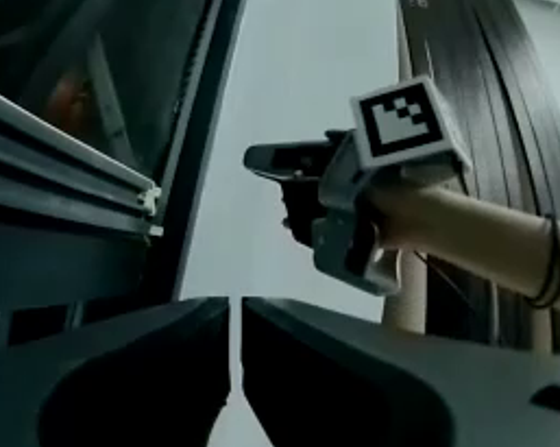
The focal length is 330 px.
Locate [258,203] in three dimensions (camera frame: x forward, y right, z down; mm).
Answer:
(417, -27, -24)

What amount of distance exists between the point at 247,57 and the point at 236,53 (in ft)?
0.06

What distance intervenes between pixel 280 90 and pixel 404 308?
0.35m

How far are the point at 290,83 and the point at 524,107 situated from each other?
0.50 meters

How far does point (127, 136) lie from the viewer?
29.7 centimetres

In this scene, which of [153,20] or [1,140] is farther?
[153,20]

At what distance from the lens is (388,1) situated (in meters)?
0.42

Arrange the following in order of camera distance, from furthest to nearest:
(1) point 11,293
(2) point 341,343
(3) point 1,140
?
(1) point 11,293 → (3) point 1,140 → (2) point 341,343

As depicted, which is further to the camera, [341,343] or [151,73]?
[151,73]

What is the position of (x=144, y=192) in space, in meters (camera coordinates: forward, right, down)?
(0.343, -0.148, -0.029)

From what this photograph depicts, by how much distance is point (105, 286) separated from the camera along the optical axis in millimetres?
321

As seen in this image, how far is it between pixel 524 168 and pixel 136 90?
0.67 m

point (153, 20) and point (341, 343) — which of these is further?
point (153, 20)

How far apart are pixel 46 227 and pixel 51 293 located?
0.06m

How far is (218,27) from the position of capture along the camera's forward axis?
0.40 metres

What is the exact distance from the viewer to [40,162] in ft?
0.63

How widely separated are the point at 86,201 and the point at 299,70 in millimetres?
326

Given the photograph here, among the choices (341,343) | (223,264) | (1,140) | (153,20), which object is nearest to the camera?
(341,343)

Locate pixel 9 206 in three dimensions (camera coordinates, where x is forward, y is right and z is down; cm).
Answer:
(17.4, -17.4, -0.2)

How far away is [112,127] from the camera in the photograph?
27.2 centimetres

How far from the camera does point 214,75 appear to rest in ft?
1.31

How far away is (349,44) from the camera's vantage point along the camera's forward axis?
1.384ft

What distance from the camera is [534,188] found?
0.56 meters
